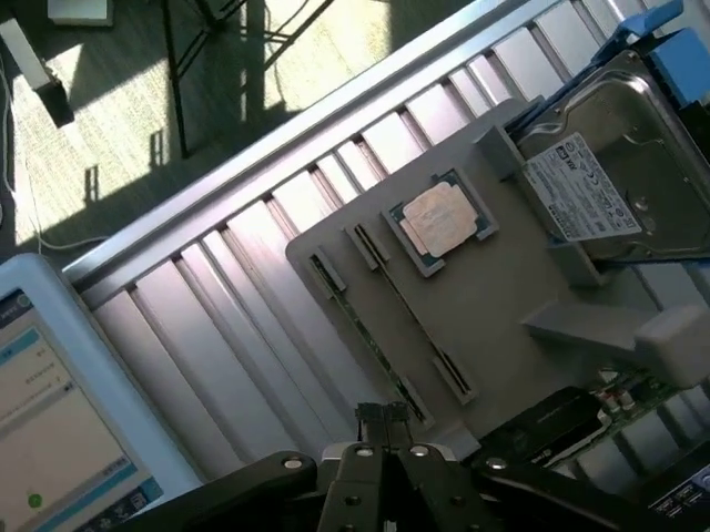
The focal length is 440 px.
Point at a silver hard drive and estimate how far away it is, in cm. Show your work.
Position in the image: (598, 165)
Edge pixels: (565, 97), (666, 258)
Apparent size = sqrt((666 - 565)**2 + (258 - 97)**2) = 190 px
True size ~ 9.8 cm
Depth = focal length * true size / apparent size = 440 * 9.8 / 190 = 22.7 cm
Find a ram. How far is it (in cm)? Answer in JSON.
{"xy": [371, 333], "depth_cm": 31.5}
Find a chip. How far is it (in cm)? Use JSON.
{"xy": [440, 220], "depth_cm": 30.3}
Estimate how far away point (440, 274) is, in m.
0.316
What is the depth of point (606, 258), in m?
0.271
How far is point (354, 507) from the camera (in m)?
0.079
